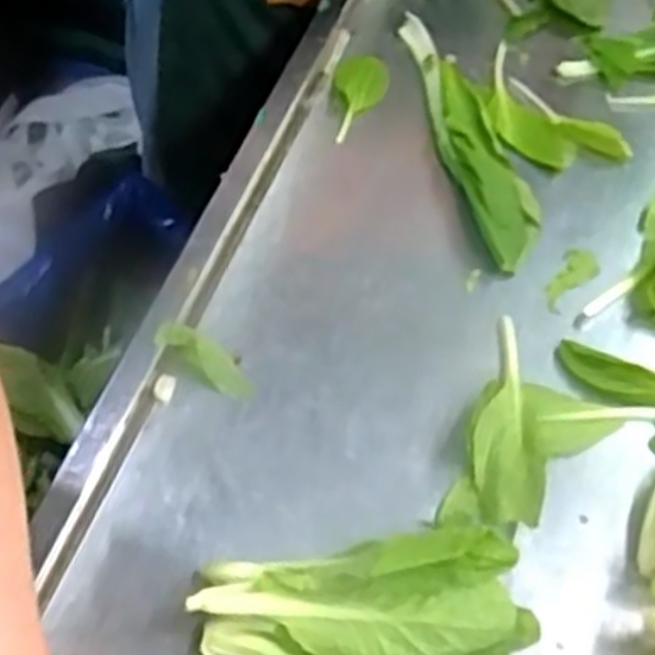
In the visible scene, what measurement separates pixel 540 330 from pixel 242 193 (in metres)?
0.214

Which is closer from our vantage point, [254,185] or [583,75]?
[254,185]

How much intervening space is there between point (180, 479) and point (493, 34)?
0.437 meters

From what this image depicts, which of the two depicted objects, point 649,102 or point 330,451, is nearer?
point 330,451

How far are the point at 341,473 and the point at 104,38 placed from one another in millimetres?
1216

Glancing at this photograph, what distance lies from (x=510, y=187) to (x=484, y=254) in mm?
50

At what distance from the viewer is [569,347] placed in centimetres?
62.6

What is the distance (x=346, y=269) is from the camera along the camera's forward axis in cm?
66.2

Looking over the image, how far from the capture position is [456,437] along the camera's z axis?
585 millimetres

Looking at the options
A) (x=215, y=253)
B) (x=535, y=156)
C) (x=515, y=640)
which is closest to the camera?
(x=515, y=640)

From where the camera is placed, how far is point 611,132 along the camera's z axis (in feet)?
2.350

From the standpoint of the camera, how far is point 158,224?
3.038ft

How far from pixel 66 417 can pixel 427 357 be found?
1.087 ft

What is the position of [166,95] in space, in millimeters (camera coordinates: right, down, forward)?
(-151, -217, 941)

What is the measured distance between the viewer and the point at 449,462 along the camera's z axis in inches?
22.81

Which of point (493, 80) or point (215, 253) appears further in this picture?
point (493, 80)

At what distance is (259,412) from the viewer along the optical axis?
0.598 meters

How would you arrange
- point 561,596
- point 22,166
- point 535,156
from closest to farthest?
1. point 561,596
2. point 535,156
3. point 22,166

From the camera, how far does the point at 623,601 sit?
0.574 meters

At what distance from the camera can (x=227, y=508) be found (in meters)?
0.562

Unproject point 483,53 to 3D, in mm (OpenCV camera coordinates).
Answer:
(119, -209, 769)

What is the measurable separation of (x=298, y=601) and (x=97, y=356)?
1.457 ft

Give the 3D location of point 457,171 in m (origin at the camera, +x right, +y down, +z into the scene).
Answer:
(0.089, -0.106, 0.694)
